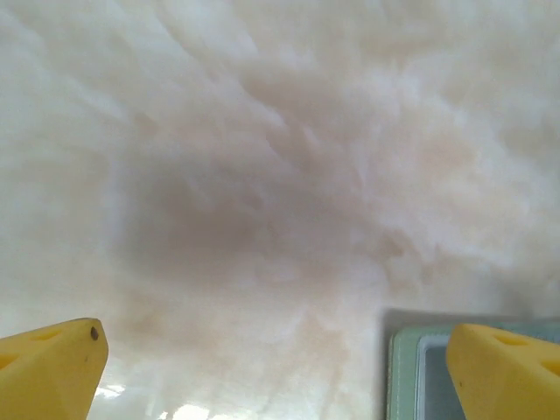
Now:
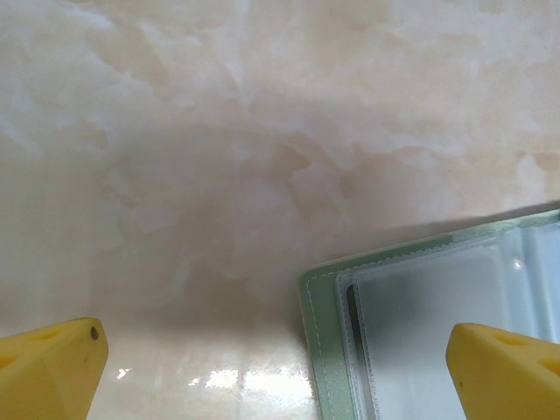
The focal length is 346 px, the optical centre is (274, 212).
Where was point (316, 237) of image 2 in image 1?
[398, 309]
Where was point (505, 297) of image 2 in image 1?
hidden
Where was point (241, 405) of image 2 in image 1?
out of view
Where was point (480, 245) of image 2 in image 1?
hidden
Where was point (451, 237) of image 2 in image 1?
hidden
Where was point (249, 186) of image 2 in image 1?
[358, 261]
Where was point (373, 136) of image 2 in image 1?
[450, 241]
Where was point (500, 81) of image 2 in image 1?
[541, 220]
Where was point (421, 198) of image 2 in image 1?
[476, 294]
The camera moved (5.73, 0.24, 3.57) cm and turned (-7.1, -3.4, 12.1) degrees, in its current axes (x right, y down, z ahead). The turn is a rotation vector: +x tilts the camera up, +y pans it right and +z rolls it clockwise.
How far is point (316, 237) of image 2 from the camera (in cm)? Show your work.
Same point in image 1: (398, 309)
Lens distortion: small
Corrected for the turn = (398, 309) rotated by (7.1, 3.4, -12.1) degrees = (432, 236)
Disparity in x = 432 − 316 = 116 px
Pixels from centre = 432 − 274 = 158 px
Depth = (focal length × move right − pixels from centre × move ahead) / disparity = (346 × 5.73 − 158 × 3.57) / 116 = (1982.58 − 564.06) / 116 = 1418.52 / 116 = 12.2 cm
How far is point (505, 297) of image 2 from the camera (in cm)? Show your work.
Same point in image 1: hidden, so can't triangulate
Depth by eye ≈ 12.5 cm
